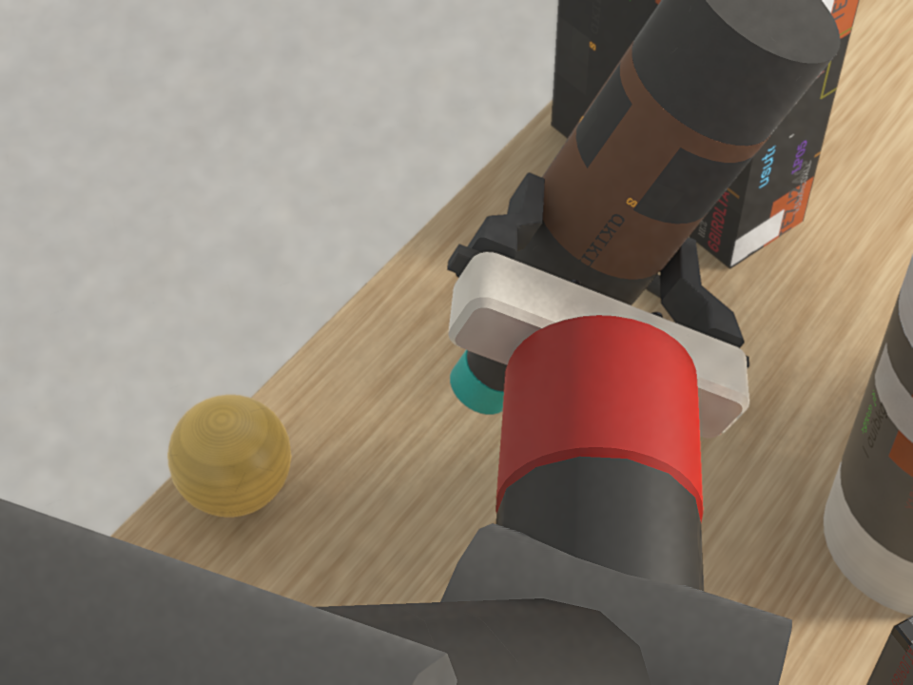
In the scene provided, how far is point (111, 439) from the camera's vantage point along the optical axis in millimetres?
1654

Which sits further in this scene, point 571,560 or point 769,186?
point 769,186

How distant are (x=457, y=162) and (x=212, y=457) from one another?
132.6 centimetres

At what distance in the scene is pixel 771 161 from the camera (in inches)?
28.99

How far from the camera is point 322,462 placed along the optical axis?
0.707 meters

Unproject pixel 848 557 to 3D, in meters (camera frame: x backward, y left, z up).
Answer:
(-0.656, -0.177, -0.097)

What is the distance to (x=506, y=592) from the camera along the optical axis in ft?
1.342

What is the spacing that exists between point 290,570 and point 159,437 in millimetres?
1020

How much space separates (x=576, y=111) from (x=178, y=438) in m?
0.311

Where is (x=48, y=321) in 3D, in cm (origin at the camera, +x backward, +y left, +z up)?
(-176.6, 49.6, 2.6)

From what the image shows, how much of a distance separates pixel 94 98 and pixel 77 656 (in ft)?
6.189

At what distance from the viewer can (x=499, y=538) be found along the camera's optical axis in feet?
1.409

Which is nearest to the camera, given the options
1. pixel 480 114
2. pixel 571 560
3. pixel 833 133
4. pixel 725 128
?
pixel 571 560

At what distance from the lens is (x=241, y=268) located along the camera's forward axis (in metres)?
1.818

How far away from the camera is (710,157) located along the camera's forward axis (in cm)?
51.3

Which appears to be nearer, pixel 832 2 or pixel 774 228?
pixel 832 2

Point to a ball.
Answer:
(229,455)

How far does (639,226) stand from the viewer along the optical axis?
539mm
